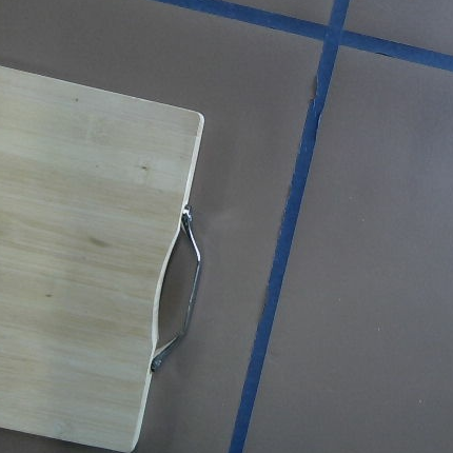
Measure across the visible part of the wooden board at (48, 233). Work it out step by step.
Real size: about 24.1 cm
Edge pixels: (8, 427), (79, 86)
Size in pixels = sqrt((79 - 8)^2 + (427 - 86)^2) = 348 px
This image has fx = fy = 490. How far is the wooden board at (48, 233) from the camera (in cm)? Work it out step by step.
Depth = focal length * real size / size in pixels = 490 * 24.1 / 348 = 33.9 cm
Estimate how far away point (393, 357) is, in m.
0.35
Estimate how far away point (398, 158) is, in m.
0.34
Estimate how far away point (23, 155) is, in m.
0.32
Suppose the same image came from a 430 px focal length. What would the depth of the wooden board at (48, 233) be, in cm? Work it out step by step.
Depth = focal length * real size / size in pixels = 430 * 24.1 / 348 = 29.8 cm
